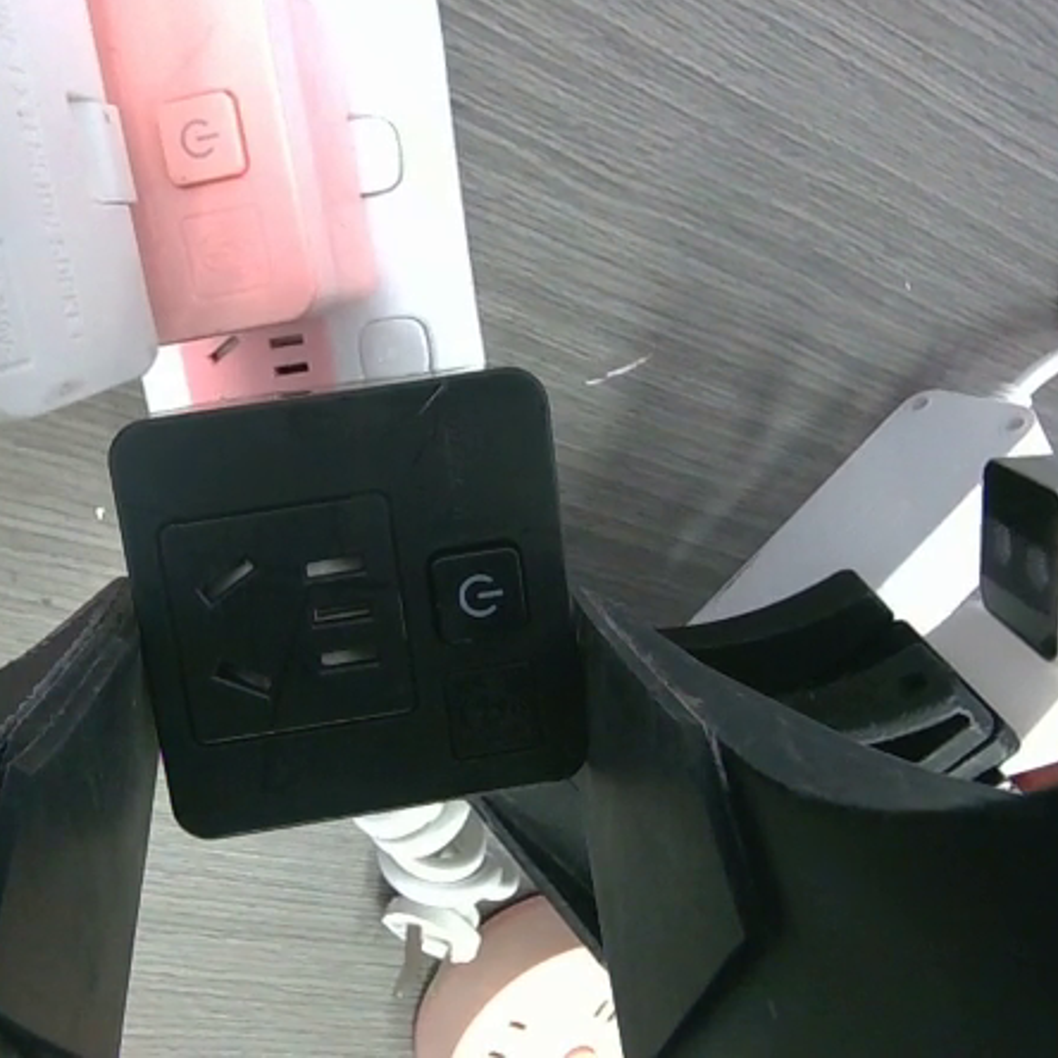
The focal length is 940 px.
1. Which is nearer to bumping into the top border of the picture: the black cube plug or the pink adapter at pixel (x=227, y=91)?
the pink adapter
2. Would tapping the pink adapter from the left move it closer to the middle of the image?
yes
